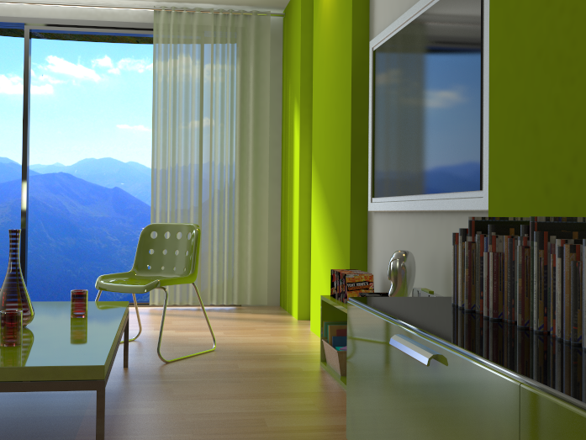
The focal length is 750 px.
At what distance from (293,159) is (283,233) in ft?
2.45

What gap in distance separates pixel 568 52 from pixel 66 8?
17.4 feet

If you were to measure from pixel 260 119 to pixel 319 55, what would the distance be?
5.05 feet

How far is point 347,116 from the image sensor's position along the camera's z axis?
4288 mm

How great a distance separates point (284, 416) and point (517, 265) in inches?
65.0

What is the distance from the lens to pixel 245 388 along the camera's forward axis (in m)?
3.52

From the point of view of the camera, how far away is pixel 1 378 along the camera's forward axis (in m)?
2.25

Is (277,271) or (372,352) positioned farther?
(277,271)

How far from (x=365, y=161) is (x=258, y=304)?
9.01ft

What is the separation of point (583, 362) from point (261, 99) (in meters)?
5.45

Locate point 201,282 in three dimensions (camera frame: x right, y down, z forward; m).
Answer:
(-0.79, 0.54, 6.43)

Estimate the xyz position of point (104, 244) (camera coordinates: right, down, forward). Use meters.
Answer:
(-3.17, 0.41, 12.44)

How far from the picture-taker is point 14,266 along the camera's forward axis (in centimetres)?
299

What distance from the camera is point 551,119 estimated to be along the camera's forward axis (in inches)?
80.9

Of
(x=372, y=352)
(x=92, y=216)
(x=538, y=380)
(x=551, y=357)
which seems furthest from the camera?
(x=92, y=216)

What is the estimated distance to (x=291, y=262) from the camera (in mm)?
6107

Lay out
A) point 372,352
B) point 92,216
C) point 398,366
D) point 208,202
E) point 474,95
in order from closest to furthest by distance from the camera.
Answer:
point 398,366, point 372,352, point 474,95, point 208,202, point 92,216

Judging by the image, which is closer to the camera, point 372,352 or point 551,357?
point 551,357

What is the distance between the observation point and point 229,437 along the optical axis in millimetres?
2744

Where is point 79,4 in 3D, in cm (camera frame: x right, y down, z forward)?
(-181, -183, 621)

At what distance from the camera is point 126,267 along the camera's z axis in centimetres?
1250

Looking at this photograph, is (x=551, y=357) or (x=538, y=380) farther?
(x=551, y=357)

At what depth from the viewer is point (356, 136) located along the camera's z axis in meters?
4.22
